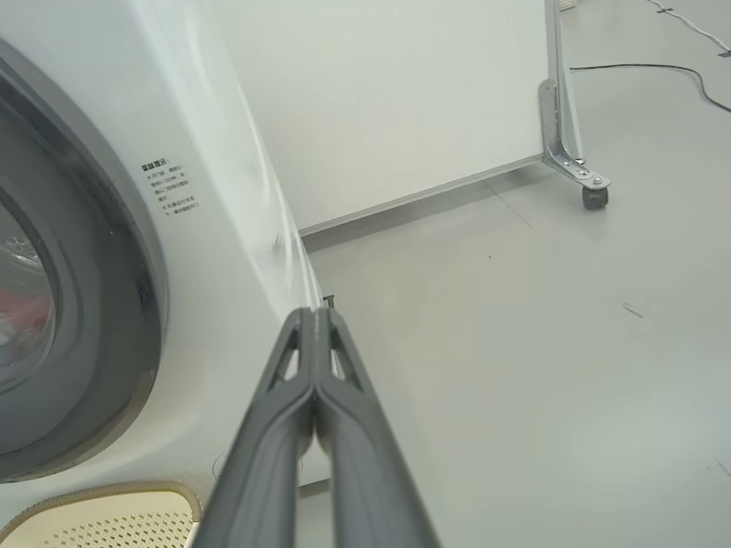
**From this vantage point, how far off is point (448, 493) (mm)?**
Looking through the camera, point (448, 493) is about 558 mm away.

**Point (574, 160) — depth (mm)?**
In this image, the depth of point (574, 160) is roughly 1090 mm.

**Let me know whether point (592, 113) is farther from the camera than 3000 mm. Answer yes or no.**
no

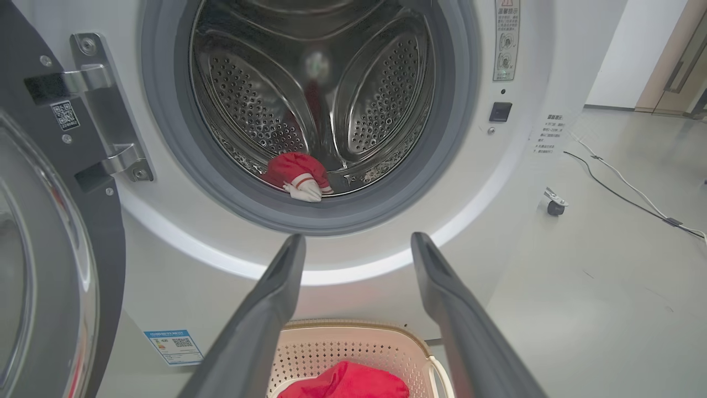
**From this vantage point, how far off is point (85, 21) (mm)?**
Looking through the camera, point (85, 21) is about 208 mm away.

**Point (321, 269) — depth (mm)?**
In this image, the depth of point (321, 269) is roughly 404 mm.

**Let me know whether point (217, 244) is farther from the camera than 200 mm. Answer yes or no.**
yes

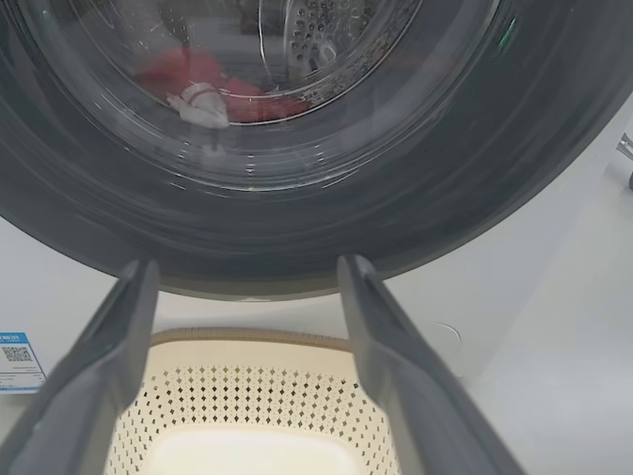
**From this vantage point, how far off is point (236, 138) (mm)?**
Looking through the camera, point (236, 138) is about 363 mm away.

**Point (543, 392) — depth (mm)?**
In this image, the depth of point (543, 392) is roughly 690 mm.

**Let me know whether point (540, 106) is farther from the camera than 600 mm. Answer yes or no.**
no

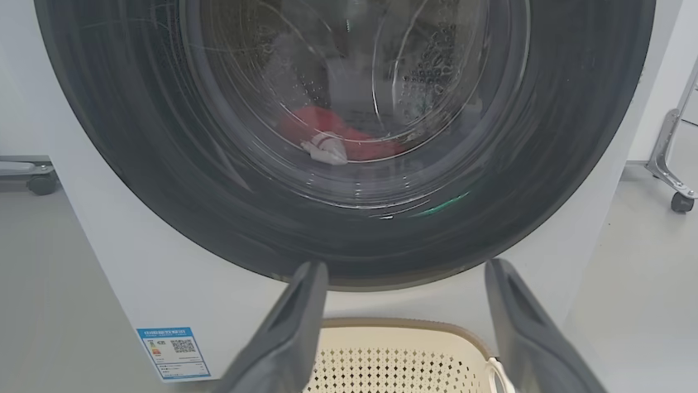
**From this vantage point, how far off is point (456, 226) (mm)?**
Looking through the camera, point (456, 226) is about 413 mm away.

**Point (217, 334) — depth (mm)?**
In this image, the depth of point (217, 334) is roughly 512 mm.

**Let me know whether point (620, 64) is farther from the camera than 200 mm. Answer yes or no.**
yes

